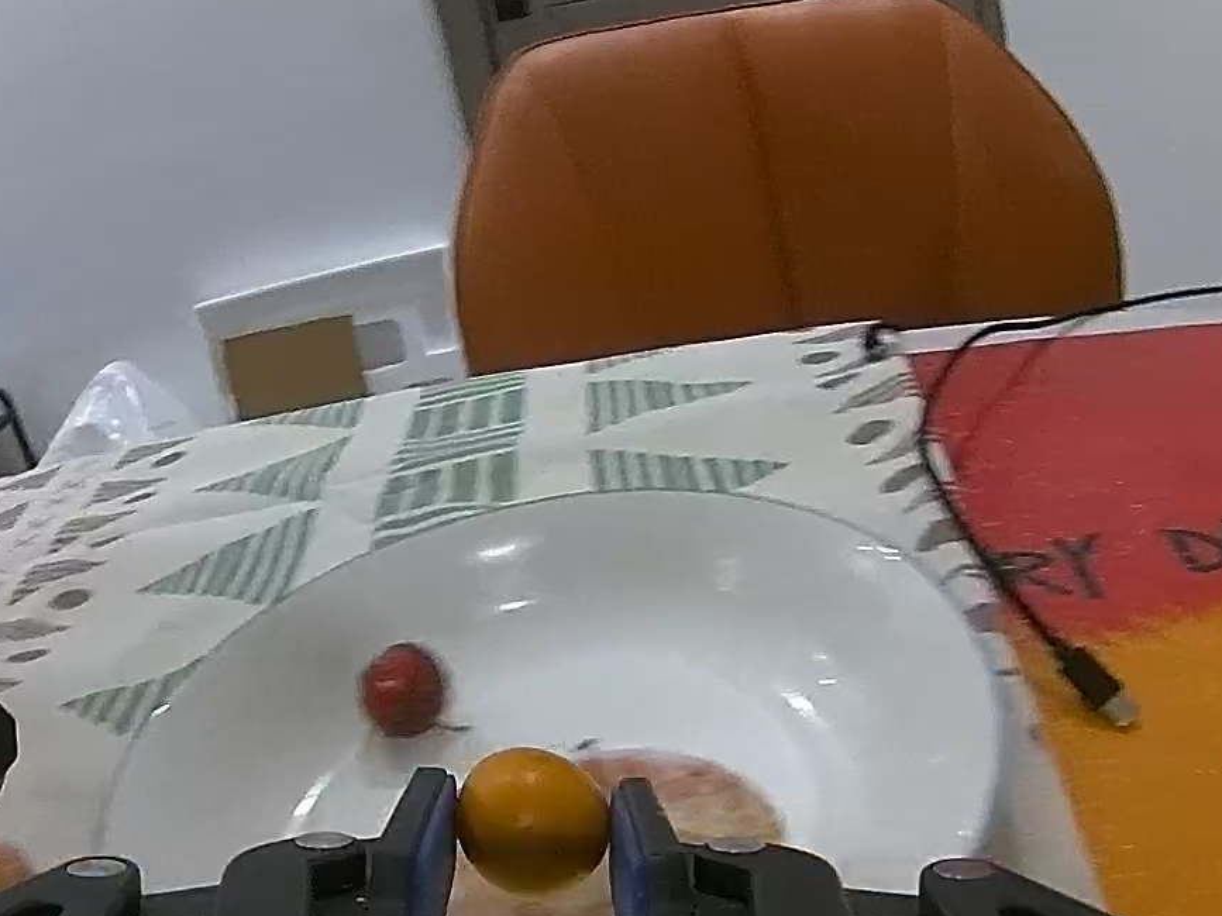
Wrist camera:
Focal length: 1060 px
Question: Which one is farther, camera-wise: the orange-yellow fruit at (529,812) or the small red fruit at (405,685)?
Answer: The small red fruit is deeper.

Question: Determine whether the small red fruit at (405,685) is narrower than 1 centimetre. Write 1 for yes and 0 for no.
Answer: 0

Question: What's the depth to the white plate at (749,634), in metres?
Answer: Its depth is about 0.28 metres.

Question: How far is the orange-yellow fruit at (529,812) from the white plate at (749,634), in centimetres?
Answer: Around 16 centimetres, point to point.

